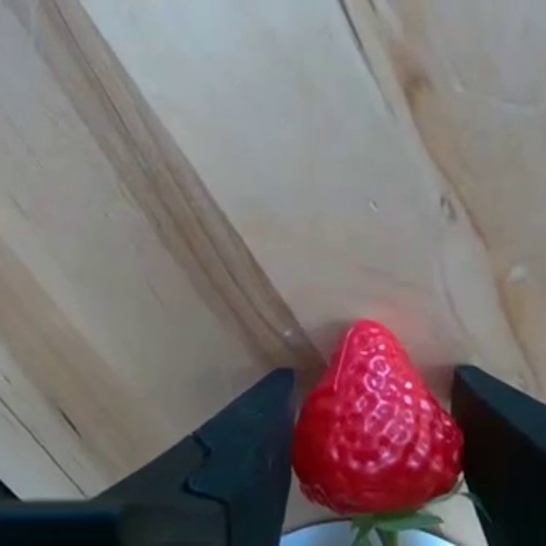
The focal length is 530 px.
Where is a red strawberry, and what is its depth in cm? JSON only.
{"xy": [376, 455], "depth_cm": 8.1}
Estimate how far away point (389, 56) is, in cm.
8.2
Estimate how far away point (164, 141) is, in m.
0.092
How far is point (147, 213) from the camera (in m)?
0.098
